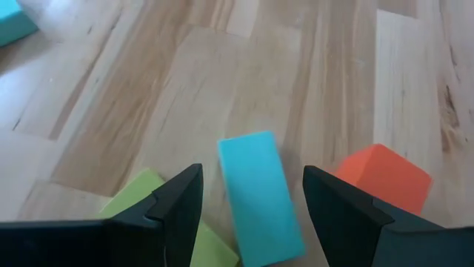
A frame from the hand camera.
Suppose the picture is rotated 180 degrees. Which side of the gripper would the red block at (379, 171) then be on, left or right?
Answer:
Left
If pixel rows were numbered from the bottom of the photo upward, which of the red block at (379, 171) or the blue block at (264, 216) would sit on a lower-numbered row?
Answer:
The blue block
Reading the image from its left edge, does the blue block at (264, 216) come later than the red block at (379, 171)?
Answer:
No
